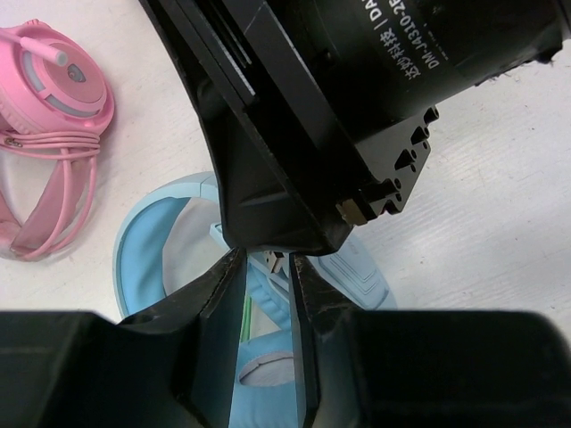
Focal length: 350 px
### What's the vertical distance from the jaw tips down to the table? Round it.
The tool tip's height over the table is 5 inches.

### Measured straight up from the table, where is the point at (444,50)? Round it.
Measured up from the table, the point at (444,50) is at 8 inches.

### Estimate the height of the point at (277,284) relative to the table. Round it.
Relative to the table, the height of the point at (277,284) is 3 inches.

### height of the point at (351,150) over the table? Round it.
Relative to the table, the height of the point at (351,150) is 7 inches.

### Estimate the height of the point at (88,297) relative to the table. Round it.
Relative to the table, the height of the point at (88,297) is 0 inches.

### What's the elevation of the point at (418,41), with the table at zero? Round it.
Relative to the table, the height of the point at (418,41) is 8 inches.

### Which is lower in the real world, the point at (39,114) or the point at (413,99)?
Of the point at (39,114) and the point at (413,99), the point at (39,114) is lower.

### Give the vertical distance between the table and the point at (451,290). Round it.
Relative to the table, the height of the point at (451,290) is 0 inches.

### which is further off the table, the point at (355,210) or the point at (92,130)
The one that's higher is the point at (355,210).

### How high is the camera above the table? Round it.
The camera is 11 inches above the table.

